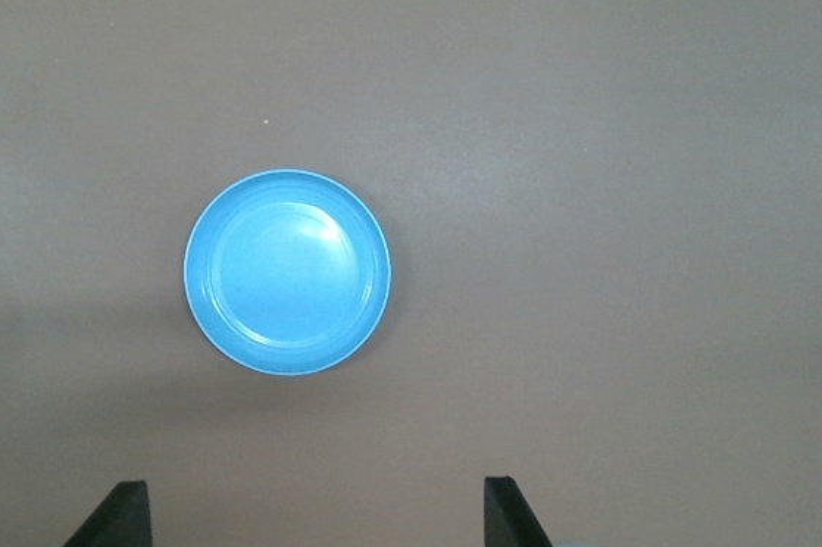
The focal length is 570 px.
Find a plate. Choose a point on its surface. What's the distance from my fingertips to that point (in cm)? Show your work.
Where the fingertips would meet: pixel (317, 488), depth ≈ 16.4 cm
Plate: pixel (287, 258), depth ≈ 55.7 cm
Forward = object depth - fingertip depth = 55.7 - 16.4 = 39.3 cm
Right of the fingertips ≈ -5.5 cm
Down from the fingertips ≈ -8.3 cm
Straight-line distance = sqrt(forward^2 + right^2 + down^2) = sqrt(39.3^2 + (-5.5)^2 + (-8.3)^2) = 40.5 cm
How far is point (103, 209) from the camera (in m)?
0.557
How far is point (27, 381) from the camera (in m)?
0.572
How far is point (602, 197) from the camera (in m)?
0.560
